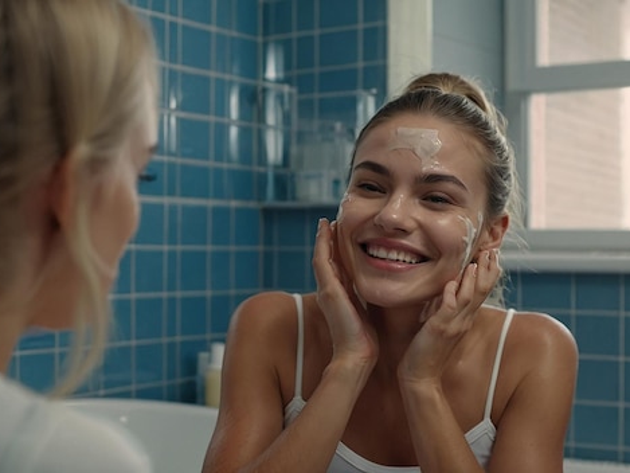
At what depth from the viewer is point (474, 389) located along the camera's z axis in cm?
148

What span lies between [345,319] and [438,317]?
0.14 meters

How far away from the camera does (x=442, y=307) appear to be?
1.39 m

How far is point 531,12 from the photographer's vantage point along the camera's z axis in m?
2.60

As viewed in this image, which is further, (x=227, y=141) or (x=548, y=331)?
(x=227, y=141)

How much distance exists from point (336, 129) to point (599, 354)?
89 centimetres

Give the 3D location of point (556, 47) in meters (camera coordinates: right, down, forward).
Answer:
(0.67, -0.52, 2.59)

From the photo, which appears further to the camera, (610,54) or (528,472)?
(610,54)

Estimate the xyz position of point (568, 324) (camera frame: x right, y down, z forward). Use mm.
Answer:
(608, 211, 2243)

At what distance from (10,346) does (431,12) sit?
2.02 metres

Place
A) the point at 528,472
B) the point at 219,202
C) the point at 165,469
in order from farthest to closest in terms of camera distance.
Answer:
the point at 219,202, the point at 165,469, the point at 528,472

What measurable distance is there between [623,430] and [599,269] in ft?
1.25

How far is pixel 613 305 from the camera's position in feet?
7.22

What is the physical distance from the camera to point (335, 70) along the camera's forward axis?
102 inches

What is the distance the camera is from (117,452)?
0.58m

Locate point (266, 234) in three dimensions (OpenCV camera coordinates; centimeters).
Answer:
(-14, -1, 270)

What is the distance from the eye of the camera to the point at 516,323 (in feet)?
4.94

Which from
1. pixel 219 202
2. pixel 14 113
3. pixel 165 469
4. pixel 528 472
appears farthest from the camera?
pixel 219 202

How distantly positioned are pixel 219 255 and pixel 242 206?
0.54ft

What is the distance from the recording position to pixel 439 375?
1.42 meters

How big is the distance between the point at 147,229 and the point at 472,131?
3.64 ft

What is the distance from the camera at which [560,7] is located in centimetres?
259

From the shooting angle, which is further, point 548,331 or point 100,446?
point 548,331
